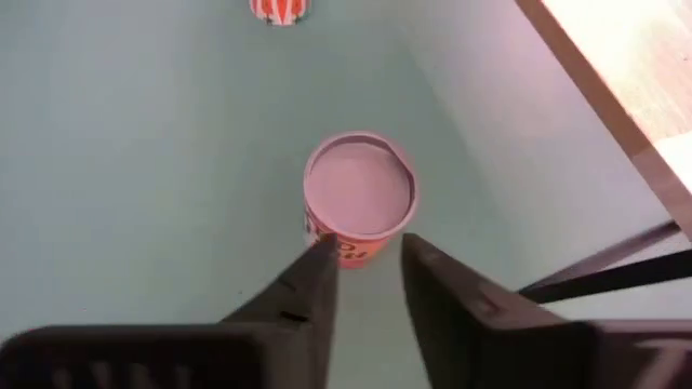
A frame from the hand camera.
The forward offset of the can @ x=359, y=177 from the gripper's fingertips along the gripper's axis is 3.7 inches.
